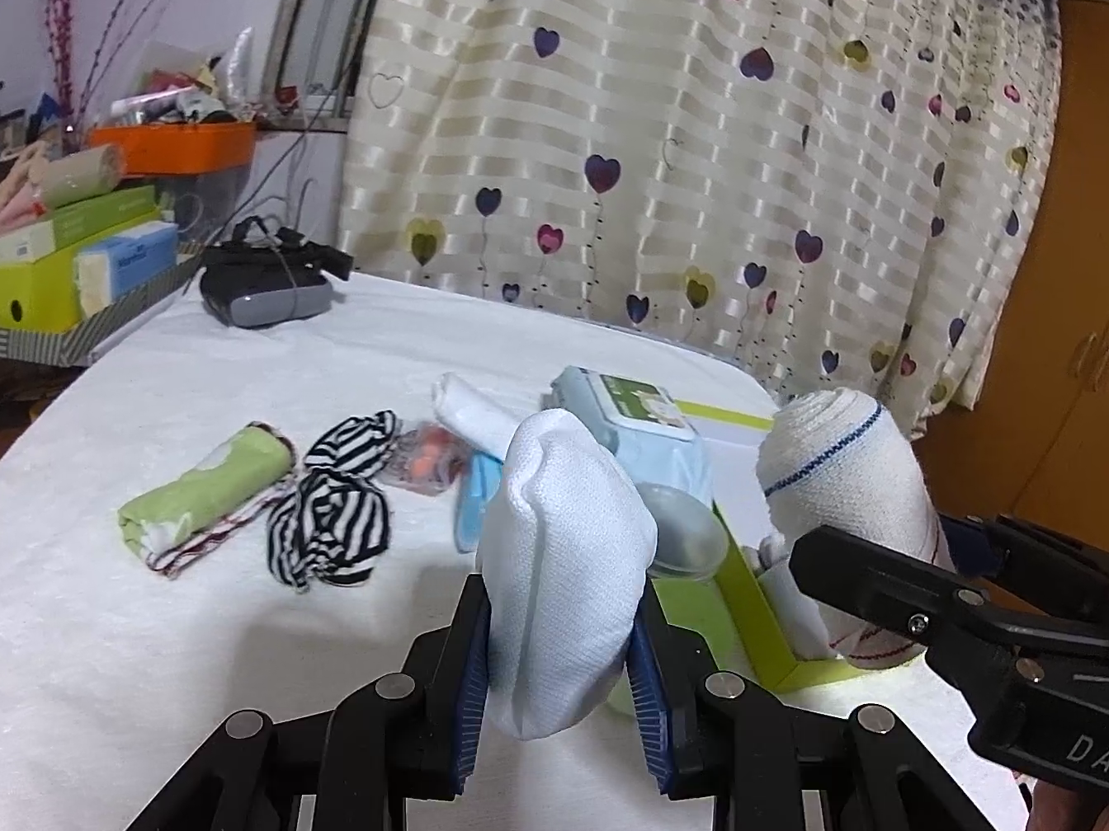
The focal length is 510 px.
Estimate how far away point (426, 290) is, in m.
0.602
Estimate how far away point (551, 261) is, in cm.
78.9
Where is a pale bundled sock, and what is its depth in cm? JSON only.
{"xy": [565, 551], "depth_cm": 9.6}
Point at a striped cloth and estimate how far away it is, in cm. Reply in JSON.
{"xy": [332, 525], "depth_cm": 24.7}
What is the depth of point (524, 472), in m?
0.101
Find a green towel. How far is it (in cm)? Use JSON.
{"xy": [185, 518], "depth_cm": 20.3}
